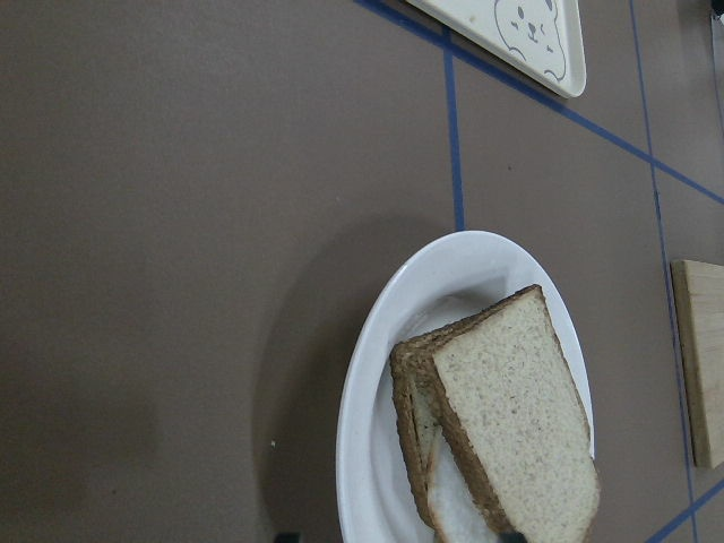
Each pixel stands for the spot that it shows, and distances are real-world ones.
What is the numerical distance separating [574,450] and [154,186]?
260 mm

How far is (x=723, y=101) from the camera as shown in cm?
93.0

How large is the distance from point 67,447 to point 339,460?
97mm

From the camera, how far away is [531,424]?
0.278 meters

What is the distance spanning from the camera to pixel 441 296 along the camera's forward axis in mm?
288

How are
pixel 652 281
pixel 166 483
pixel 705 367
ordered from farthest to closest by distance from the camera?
1. pixel 705 367
2. pixel 652 281
3. pixel 166 483

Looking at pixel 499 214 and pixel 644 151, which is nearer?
pixel 499 214

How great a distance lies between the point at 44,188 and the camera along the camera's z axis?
18.1 cm

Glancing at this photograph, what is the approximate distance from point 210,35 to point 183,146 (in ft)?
0.183

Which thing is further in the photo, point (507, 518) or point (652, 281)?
point (652, 281)

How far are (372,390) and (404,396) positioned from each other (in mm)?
31

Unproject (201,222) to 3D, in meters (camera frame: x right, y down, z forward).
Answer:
(-0.067, -0.022, 0.219)

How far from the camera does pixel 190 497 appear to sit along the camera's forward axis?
0.201 metres

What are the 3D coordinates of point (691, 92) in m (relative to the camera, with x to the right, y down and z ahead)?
(0.501, -0.278, 0.798)

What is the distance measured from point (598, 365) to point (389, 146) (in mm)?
292

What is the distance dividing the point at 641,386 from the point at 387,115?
0.396 meters

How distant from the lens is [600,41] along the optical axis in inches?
22.10

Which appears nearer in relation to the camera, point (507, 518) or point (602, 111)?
point (507, 518)

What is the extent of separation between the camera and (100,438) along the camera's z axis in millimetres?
183

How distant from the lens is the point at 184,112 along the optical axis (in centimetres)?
22.0

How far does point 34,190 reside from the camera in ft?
0.586

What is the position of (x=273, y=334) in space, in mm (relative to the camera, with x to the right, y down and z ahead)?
(-40, 27, 236)

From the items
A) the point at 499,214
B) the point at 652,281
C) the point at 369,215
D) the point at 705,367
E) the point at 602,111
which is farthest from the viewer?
the point at 705,367
